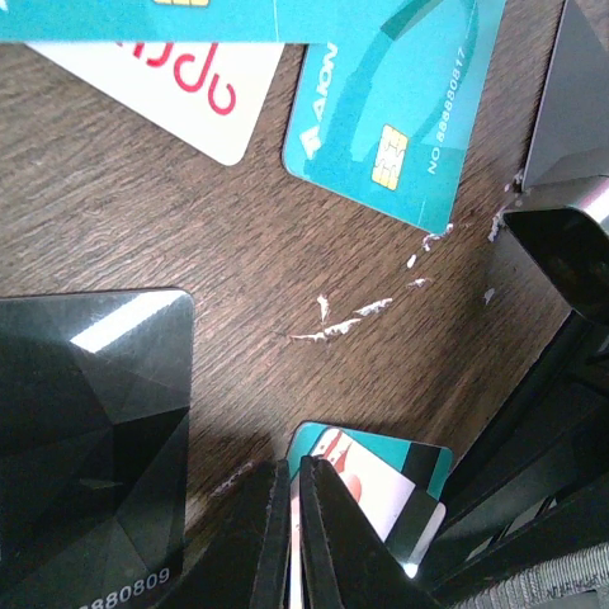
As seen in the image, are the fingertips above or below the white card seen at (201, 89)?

below

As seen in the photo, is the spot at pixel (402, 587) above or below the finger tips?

below

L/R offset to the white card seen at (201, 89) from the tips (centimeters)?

1.3cm to the left

